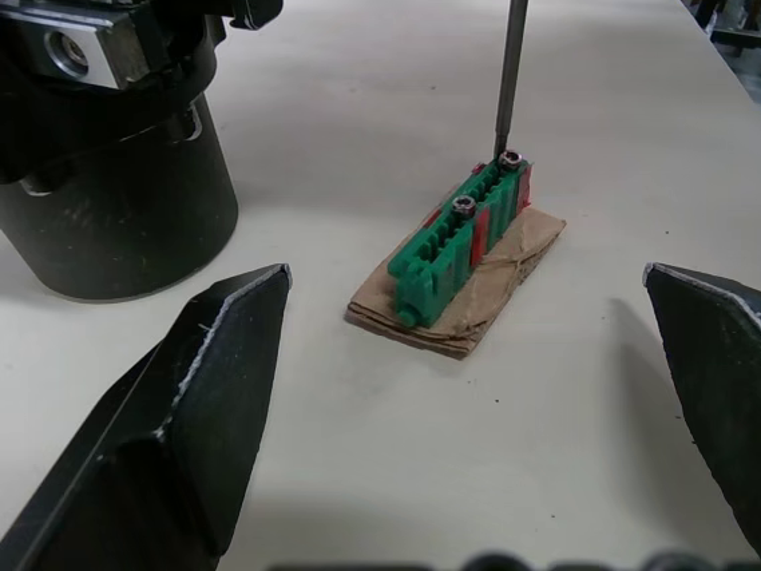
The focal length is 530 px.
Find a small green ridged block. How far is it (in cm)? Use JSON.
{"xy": [438, 260], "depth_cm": 10.0}
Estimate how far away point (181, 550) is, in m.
0.064
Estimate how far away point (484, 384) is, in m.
0.097
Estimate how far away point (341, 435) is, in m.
0.090
